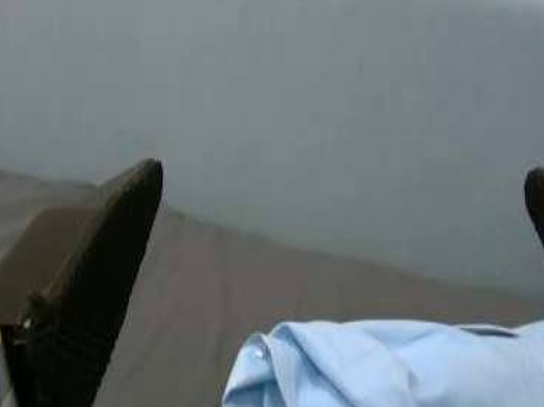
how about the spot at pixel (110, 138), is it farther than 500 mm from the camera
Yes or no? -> Yes
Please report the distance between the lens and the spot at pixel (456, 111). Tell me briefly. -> The depth is 724 mm.
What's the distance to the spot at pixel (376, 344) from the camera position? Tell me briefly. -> I'd say 407 mm.
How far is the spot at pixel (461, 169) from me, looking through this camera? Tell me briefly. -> Depth: 740 mm.
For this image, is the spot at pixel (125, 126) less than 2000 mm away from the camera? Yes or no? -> Yes
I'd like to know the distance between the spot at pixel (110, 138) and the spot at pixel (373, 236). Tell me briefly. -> Looks like 483 mm.
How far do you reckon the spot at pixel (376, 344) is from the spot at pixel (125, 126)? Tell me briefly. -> Roughly 607 mm in a straight line.
